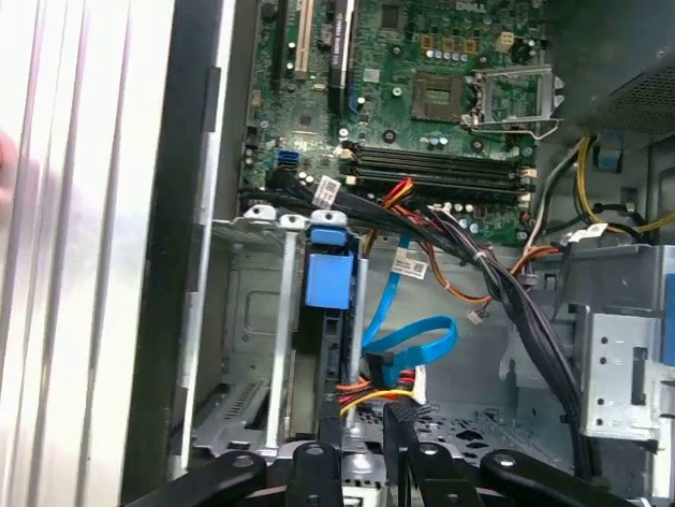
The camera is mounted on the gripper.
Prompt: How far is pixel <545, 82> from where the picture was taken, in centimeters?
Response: ~34.2 centimeters

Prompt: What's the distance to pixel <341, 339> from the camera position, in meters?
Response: ~0.219 meters

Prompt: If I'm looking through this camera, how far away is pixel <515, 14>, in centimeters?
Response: ~36.7 centimeters

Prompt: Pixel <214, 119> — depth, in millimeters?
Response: ~202 millimeters

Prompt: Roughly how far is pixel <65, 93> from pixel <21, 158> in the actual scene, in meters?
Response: ~0.068 meters

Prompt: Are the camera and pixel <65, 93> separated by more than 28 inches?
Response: No

